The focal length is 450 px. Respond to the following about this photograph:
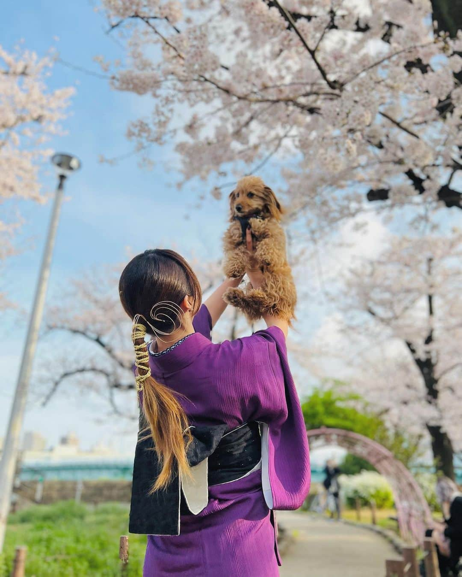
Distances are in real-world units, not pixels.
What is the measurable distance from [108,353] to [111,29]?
33.4ft

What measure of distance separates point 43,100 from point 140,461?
1094 cm

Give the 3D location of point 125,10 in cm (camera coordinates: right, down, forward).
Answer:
(-90, -237, 386)

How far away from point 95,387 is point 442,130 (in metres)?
12.7

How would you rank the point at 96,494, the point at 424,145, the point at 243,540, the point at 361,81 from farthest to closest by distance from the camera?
the point at 96,494 > the point at 424,145 > the point at 361,81 > the point at 243,540

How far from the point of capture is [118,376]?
13.0 m

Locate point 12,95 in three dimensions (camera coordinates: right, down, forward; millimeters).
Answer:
(-4729, -4165, 9797)

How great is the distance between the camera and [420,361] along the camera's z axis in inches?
442

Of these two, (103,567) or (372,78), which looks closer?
(372,78)

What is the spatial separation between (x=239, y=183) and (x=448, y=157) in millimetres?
3401

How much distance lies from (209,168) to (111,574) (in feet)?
16.1

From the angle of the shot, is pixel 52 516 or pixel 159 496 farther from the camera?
pixel 52 516

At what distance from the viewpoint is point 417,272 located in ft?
38.4

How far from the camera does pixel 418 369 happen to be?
1420 centimetres

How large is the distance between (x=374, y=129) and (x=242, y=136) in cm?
146

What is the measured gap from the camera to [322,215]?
6.28 m

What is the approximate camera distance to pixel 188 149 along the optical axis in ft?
17.4

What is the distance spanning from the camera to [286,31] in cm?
432

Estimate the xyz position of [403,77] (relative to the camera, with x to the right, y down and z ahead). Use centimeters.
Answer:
(144, -177, 379)

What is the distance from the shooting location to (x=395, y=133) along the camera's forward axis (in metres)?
4.93

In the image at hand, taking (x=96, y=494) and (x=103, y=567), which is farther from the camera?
(x=96, y=494)

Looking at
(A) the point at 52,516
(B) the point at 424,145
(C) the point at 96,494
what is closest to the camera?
(B) the point at 424,145

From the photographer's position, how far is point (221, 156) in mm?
5289
